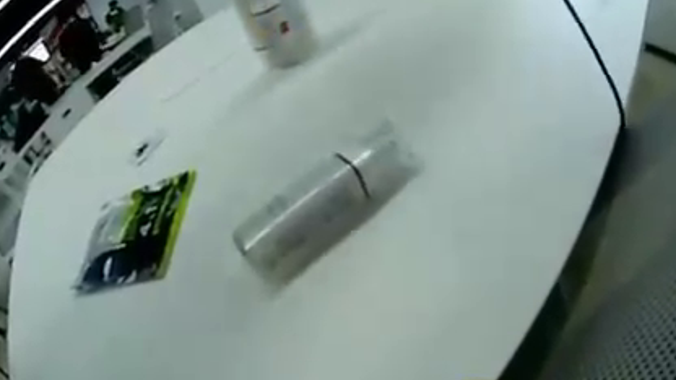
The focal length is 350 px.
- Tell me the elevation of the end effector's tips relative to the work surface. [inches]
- 1.3 inches
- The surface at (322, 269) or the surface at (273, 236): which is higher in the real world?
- the surface at (273, 236)
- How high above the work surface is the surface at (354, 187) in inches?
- 0.7 inches
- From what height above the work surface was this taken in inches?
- 6.3 inches
